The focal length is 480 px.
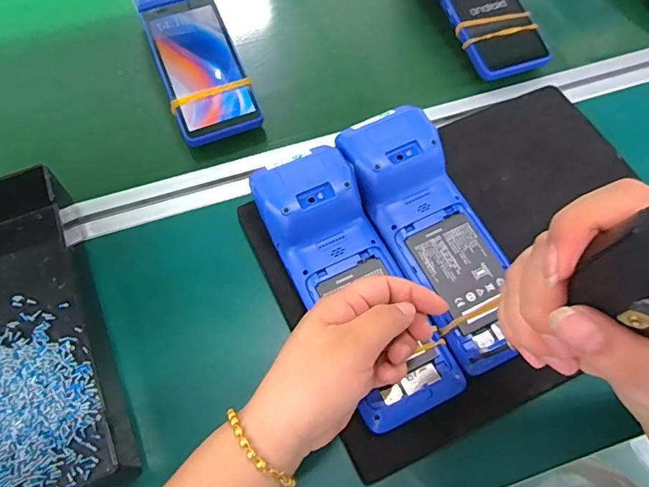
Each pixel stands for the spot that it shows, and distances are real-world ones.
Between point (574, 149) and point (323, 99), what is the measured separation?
0.813ft

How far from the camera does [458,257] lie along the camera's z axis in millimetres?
391

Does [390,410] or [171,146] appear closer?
[390,410]

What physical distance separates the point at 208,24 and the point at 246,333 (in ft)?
1.065

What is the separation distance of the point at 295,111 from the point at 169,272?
0.215 metres

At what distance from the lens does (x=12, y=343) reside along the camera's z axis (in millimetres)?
373

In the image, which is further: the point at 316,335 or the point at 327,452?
the point at 327,452

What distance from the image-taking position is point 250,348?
39.2 cm

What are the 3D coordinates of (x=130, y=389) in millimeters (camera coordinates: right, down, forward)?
(-153, 115, 369)

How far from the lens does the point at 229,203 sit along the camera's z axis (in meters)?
0.437

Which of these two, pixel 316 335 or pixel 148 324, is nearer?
pixel 316 335

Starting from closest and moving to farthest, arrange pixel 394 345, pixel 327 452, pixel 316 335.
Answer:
pixel 316 335 < pixel 394 345 < pixel 327 452

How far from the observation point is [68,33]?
56.4 centimetres

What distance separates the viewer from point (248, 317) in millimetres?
401

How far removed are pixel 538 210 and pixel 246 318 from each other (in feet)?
0.907

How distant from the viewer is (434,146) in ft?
1.319

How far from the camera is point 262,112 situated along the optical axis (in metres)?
0.500

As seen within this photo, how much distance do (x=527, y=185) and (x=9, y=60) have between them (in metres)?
0.583

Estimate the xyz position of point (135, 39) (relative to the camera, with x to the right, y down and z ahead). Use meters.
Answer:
(-0.218, -0.234, 0.550)

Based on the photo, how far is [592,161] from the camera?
0.462 m

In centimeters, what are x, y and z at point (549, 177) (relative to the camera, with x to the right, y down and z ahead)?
(20.6, -6.1, 45.4)

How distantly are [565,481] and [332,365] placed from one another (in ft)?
0.822

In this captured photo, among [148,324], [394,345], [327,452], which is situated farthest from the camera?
[148,324]
